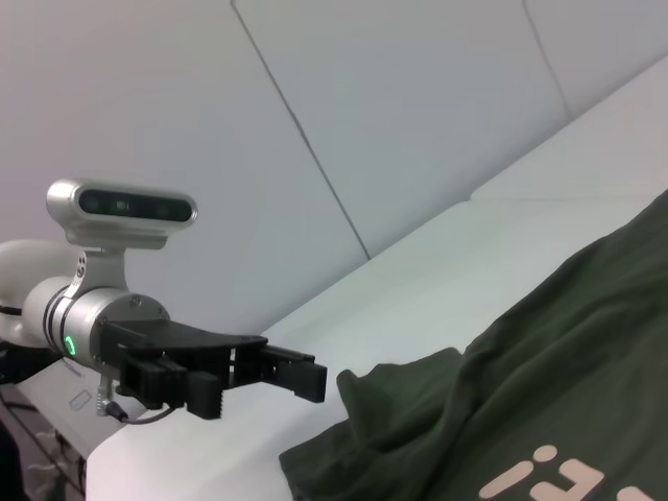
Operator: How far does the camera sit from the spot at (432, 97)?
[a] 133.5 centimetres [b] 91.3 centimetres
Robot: [b] 91.3 centimetres
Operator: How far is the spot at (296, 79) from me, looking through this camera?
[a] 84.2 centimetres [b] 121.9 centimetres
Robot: [a] 84.2 centimetres
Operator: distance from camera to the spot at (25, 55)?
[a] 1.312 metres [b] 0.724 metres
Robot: [b] 0.724 metres
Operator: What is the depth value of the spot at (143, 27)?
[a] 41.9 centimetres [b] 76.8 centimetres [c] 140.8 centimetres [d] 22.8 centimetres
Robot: [b] 76.8 centimetres
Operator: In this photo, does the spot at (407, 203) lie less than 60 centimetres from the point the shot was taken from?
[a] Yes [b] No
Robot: [b] No
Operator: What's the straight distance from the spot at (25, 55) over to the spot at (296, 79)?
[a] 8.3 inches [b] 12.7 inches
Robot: [b] 12.7 inches
